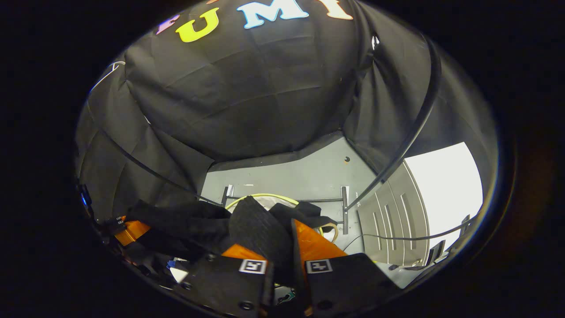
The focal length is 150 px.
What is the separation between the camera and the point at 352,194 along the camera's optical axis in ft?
2.48

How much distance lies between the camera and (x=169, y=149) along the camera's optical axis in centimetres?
71.2

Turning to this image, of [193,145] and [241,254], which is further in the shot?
[193,145]

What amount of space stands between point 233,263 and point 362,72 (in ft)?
3.50

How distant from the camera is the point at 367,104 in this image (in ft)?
2.45

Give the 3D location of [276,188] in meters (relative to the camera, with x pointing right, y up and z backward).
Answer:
(-0.041, -0.189, -0.884)

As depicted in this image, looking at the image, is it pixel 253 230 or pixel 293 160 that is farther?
pixel 293 160

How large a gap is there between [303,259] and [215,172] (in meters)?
1.14

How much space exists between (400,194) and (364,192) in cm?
13.9

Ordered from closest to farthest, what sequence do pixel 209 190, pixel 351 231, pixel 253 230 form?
pixel 253 230 → pixel 351 231 → pixel 209 190

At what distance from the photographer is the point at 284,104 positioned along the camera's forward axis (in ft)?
2.40

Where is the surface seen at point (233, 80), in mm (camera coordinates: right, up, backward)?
(-256, 471, -574)

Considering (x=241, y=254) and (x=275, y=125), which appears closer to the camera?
(x=241, y=254)

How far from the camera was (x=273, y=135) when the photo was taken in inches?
35.52

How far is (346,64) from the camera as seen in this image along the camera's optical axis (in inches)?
21.61

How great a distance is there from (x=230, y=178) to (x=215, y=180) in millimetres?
141

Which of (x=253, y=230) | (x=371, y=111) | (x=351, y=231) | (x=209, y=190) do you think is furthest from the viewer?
(x=209, y=190)

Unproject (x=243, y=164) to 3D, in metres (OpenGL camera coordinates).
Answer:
(-0.303, -0.021, -1.050)

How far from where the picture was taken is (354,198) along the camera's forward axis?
0.74m

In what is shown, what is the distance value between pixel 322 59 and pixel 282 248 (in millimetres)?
830

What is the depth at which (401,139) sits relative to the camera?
0.60 meters

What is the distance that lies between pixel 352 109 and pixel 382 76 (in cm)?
39.6

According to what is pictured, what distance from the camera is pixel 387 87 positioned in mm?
539
